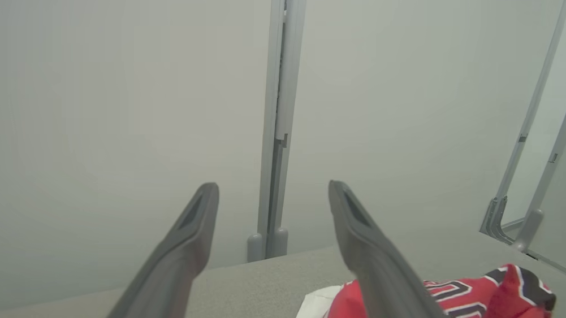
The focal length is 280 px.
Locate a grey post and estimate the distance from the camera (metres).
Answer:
(279, 123), 0.629 metres

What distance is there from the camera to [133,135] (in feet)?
1.61

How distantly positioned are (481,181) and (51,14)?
49.28 inches

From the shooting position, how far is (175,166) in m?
0.54

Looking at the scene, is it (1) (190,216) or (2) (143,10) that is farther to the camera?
(2) (143,10)

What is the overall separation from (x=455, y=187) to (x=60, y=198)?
3.563 ft

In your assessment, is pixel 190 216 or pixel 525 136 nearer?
pixel 190 216

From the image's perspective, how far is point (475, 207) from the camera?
3.387ft

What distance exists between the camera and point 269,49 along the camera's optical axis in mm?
564

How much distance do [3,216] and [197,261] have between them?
56.2 cm

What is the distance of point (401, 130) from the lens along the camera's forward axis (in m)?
0.77

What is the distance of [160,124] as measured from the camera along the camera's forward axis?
50.7 cm

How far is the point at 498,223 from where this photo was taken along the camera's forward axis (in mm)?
1074

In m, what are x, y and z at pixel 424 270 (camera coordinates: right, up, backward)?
(0.218, -0.172, -0.421)

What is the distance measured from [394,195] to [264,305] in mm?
634

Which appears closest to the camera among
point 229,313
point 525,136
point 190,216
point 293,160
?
point 190,216

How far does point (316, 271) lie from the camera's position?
39.7 cm

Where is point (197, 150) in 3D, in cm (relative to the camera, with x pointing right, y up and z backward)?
(-17.1, 1.7, -55.2)
